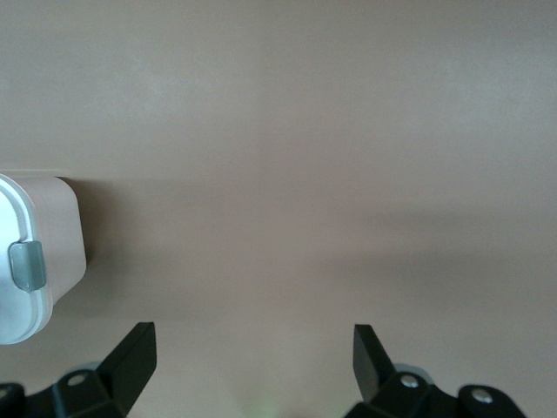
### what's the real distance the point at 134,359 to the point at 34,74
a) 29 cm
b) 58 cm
b

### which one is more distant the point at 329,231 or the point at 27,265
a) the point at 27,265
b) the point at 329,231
b

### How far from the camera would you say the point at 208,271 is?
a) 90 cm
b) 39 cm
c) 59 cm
c

